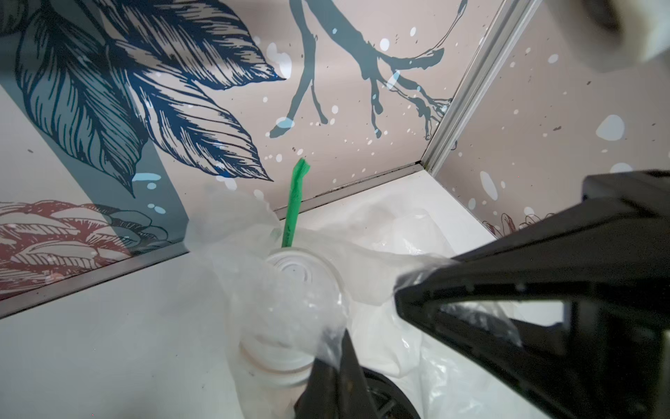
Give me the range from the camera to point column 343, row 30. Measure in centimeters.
31.2 cm
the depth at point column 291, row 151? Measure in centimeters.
40.1 cm
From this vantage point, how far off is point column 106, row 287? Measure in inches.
12.2 in
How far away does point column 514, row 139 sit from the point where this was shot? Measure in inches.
18.2 in
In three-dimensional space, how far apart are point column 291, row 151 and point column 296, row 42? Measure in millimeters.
153 mm
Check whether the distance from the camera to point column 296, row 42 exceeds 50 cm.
no
